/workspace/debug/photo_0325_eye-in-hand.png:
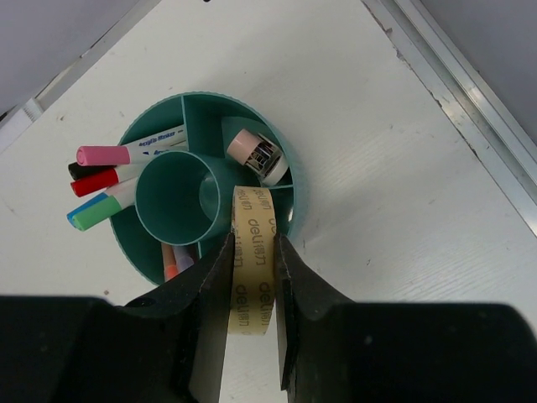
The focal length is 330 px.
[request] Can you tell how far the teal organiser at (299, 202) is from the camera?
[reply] 231 mm
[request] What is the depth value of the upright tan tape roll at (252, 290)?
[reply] 134 mm
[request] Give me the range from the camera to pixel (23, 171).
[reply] 393 mm
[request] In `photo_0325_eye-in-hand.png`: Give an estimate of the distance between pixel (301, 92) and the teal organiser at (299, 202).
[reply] 129 mm
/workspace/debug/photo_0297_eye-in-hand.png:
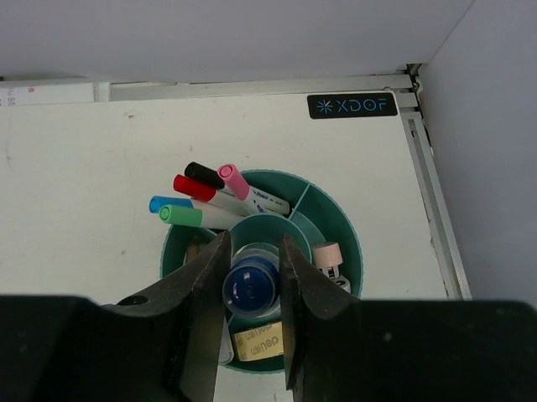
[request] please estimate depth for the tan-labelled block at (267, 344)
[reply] 199 mm
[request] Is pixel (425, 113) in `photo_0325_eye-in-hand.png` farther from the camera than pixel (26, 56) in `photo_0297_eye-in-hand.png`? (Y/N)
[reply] N
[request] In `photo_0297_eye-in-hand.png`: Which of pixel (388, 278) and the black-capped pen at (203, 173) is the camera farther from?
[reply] Pixel (388, 278)
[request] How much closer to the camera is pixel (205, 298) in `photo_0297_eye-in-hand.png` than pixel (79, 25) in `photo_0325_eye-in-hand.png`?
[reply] 273 mm
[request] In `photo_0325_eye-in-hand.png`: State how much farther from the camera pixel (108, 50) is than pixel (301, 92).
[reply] 50 mm
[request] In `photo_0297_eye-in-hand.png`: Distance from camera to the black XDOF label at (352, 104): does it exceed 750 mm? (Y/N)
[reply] N
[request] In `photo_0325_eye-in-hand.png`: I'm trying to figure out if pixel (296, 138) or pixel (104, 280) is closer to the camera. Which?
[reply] Pixel (296, 138)
